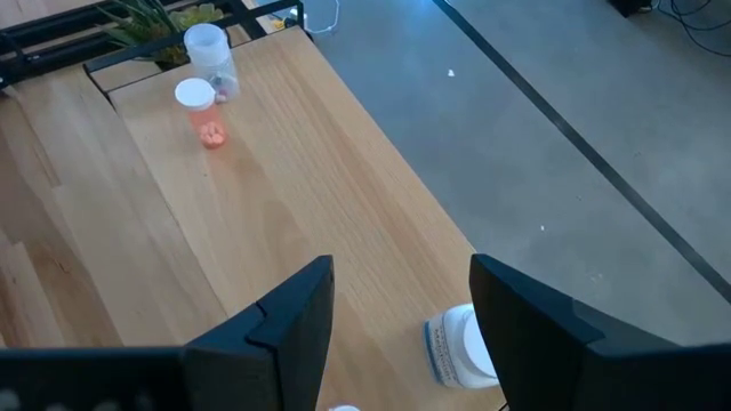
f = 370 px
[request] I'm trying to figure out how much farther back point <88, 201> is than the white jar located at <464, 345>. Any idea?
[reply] From the viewpoint, point <88, 201> is farther than the white jar located at <464, 345> by approximately 22.7 cm.
